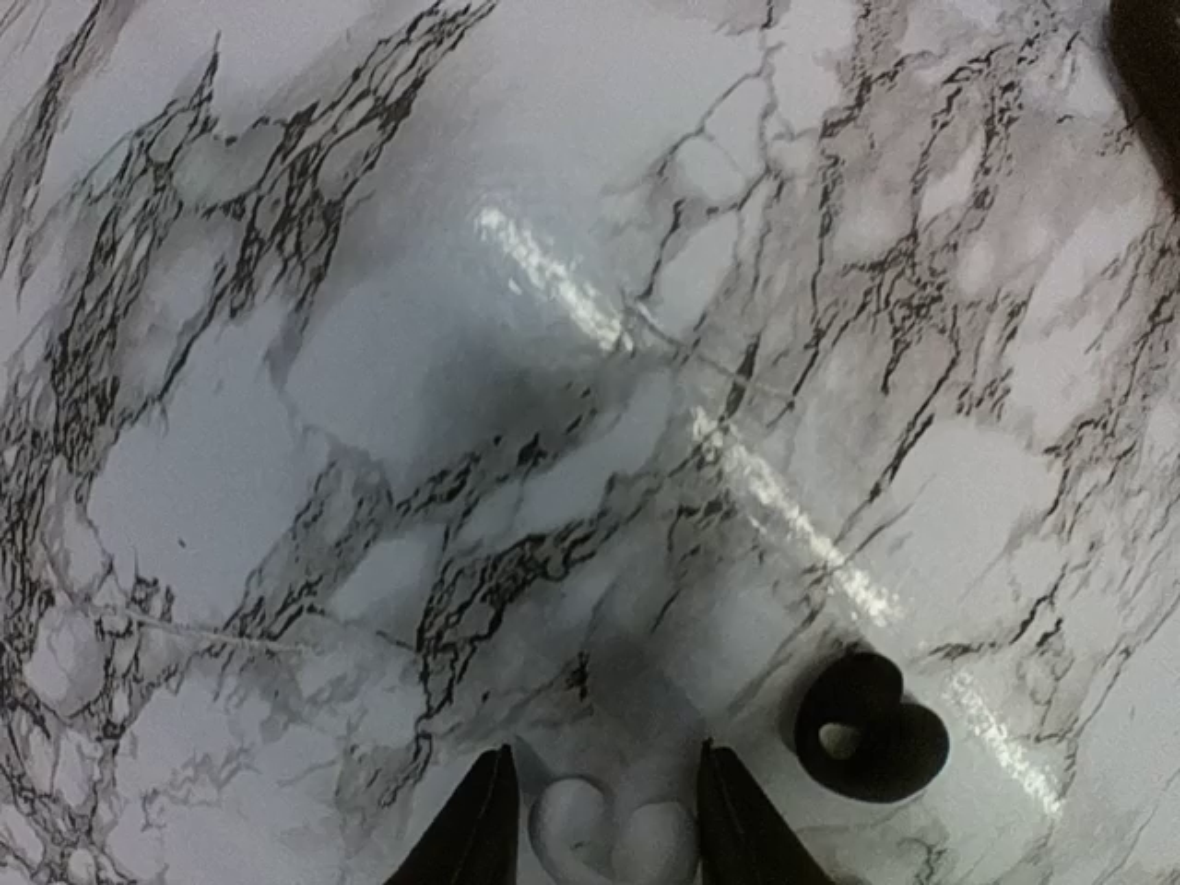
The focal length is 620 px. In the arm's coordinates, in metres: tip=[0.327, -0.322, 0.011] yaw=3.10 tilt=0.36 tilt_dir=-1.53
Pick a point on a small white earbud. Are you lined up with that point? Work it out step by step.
Small white earbud: at (609, 834)
Where the gripper would land: (608, 770)
Error right in the picture ≈ 0.000 m
Error up in the picture ≈ -0.014 m
Picture right, in the arm's axes = (cos(yaw), sin(yaw)) = (cos(3.10), sin(3.10)) = (-0.999, 0.042)
Picture up, in the arm's axes = (-sin(yaw), cos(yaw)) = (-0.042, -0.999)
Move = error right × picture right + error up × picture up = 0.000 × (-0.999, 0.042) + (-0.014) × (-0.042, -0.999) = (0.001, 0.014) m
Target = tip + move = (0.327, -0.322) + (0.001, 0.014) = (0.328, -0.308) m
Distance to move = √(0.001² + 0.014²) = 0.014 m
Lined up (within 0.02 m)? 0.014 < 0.02, so yes
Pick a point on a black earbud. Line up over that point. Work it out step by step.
Black earbud: at (871, 729)
Where the gripper would land: (608, 770)
Error right in the picture ≈ 0.042 m
Error up in the picture ≈ 0.009 m
Picture right, in the arm's axes = (cos(yaw), sin(yaw)) = (cos(3.10), sin(3.10)) = (-0.999, 0.042)
Picture up, in the arm's axes = (-sin(yaw), cos(yaw)) = (-0.042, -0.999)
Move = error right × picture right + error up × picture up = 0.042 × (-0.999, 0.042) + 0.009 × (-0.042, -0.999) = (-0.042, -0.007) m
Target = tip + move = (0.327, -0.322) + (-0.042, -0.007) = (0.285, -0.329) m
Distance to move = √((-0.042)² + (-0.007)²) = 0.043 m
Already lined up (within 0.02 m)? 0.043 ≥ 0.02, so no
